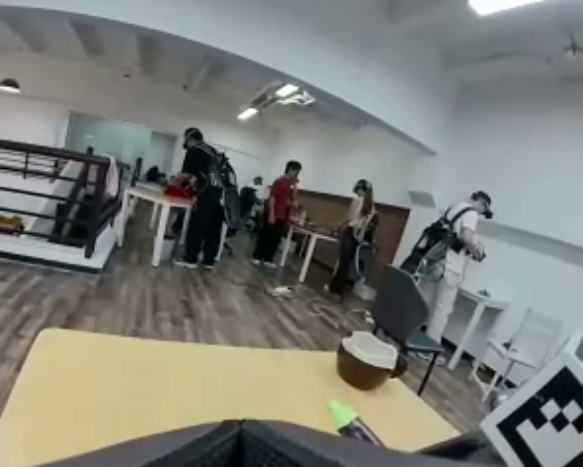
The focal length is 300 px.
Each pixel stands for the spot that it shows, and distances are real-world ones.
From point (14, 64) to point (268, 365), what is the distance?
22.057 ft

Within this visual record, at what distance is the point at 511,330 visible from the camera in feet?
9.25

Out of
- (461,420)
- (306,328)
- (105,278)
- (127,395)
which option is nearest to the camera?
(127,395)

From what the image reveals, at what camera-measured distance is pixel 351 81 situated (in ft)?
10.14

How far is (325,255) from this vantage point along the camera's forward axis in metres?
6.22

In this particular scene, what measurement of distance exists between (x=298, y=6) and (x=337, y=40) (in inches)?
20.70

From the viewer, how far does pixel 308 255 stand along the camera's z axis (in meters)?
4.39

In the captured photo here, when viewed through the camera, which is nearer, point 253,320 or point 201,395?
point 201,395

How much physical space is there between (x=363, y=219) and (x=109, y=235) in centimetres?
334.0

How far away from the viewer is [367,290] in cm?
461.1

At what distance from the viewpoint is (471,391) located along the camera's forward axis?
2332mm

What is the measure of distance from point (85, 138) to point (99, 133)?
0.28m

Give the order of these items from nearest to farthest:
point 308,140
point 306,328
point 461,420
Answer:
1. point 461,420
2. point 306,328
3. point 308,140

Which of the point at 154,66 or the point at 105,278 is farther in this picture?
the point at 154,66

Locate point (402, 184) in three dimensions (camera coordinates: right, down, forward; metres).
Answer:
(1.730, -0.781, 4.618)

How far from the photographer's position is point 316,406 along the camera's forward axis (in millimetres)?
375

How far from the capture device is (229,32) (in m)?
2.46

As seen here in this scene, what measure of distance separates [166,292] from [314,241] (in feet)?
8.17

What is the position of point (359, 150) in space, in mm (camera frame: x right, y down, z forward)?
(1277, -1552, 5586)

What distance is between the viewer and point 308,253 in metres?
4.39

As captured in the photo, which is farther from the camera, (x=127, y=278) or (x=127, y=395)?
(x=127, y=278)

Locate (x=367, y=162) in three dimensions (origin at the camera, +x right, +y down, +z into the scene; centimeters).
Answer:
(136.6, -128.1, 537.7)

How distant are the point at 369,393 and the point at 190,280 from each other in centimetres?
273.8
